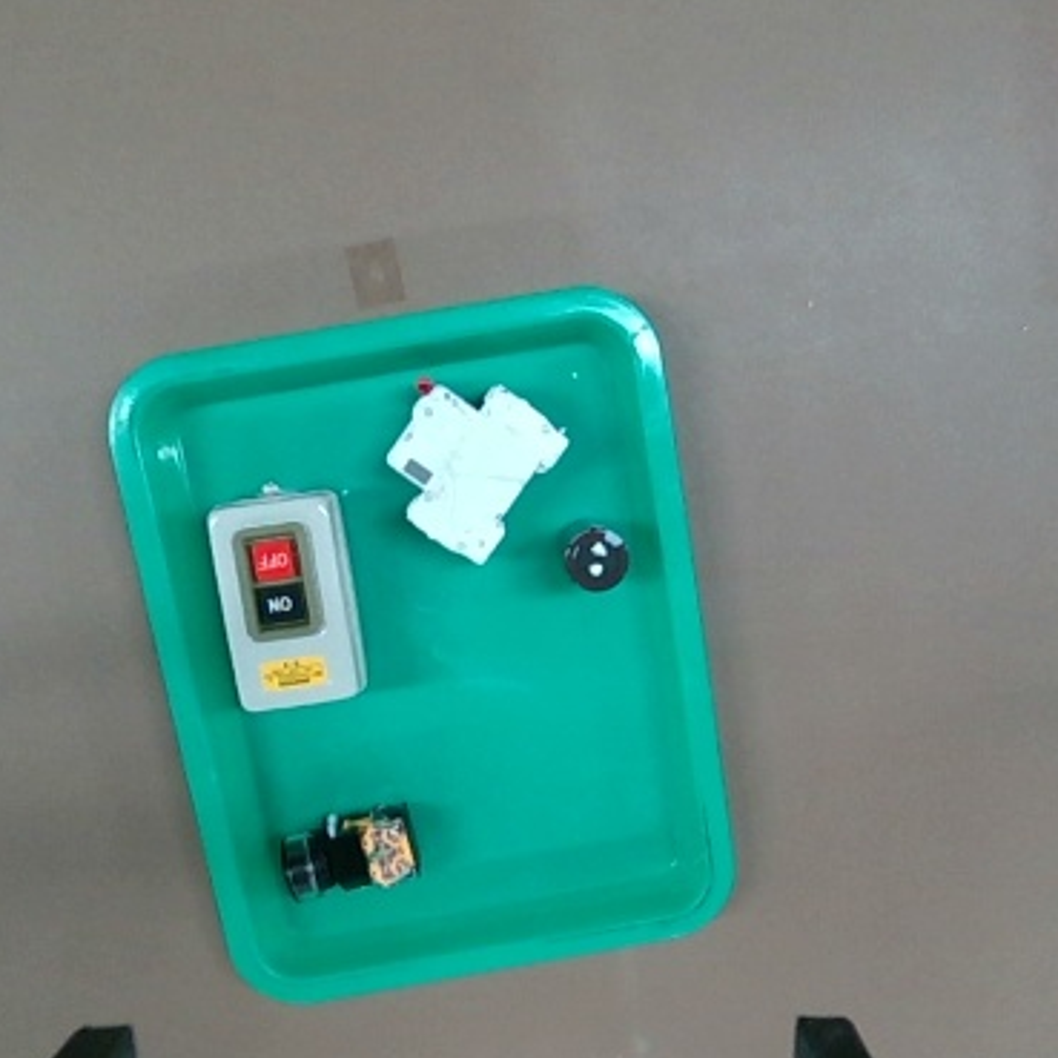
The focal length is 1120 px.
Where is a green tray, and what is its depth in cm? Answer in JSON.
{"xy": [537, 712], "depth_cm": 58.3}
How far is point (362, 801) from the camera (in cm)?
58.7
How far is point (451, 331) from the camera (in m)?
0.525
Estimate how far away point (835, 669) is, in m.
0.587
